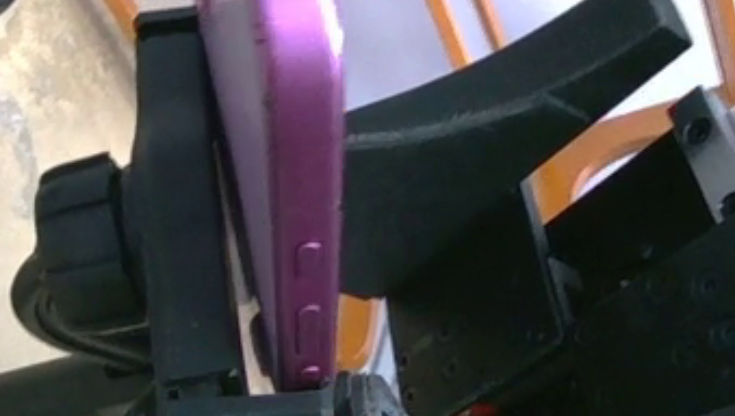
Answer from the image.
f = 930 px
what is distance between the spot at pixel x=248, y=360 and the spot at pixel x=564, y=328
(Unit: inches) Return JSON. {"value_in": 3.3}
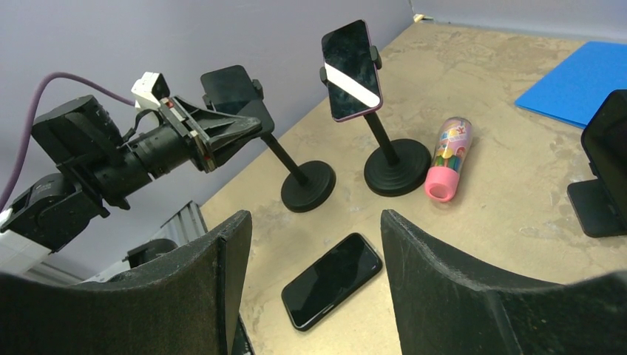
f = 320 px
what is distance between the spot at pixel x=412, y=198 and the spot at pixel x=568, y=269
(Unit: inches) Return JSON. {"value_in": 8.0}
